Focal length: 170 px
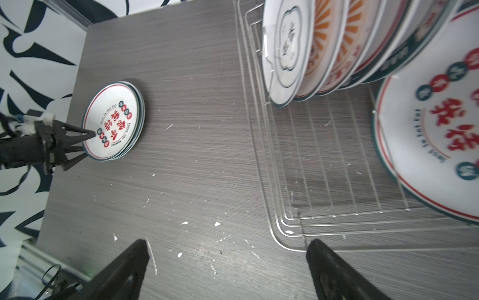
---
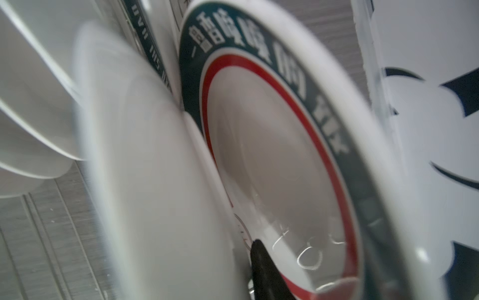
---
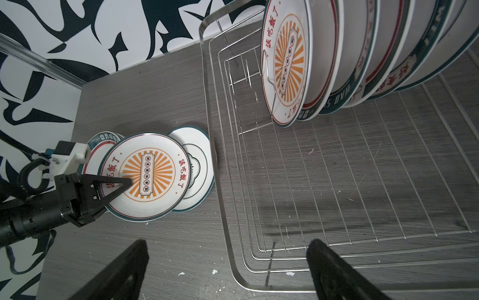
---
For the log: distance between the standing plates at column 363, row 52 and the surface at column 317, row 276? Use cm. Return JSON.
{"estimate_cm": 20.1}
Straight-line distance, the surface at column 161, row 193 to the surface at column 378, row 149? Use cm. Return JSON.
{"estimate_cm": 39.1}
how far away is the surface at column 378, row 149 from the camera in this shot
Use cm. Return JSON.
{"estimate_cm": 25.9}
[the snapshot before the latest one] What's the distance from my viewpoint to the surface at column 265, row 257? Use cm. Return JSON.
{"estimate_cm": 7.6}
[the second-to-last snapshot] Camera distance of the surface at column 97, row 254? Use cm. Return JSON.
{"estimate_cm": 21.2}
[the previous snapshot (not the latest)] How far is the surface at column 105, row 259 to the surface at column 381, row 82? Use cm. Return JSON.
{"estimate_cm": 47.6}
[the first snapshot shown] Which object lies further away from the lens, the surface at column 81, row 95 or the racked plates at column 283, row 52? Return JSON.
{"estimate": "surface at column 81, row 95"}
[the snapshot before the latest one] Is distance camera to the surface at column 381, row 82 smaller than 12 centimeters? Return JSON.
{"estimate": false}
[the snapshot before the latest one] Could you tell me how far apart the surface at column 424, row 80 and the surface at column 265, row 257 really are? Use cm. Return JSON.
{"estimate_cm": 31.4}
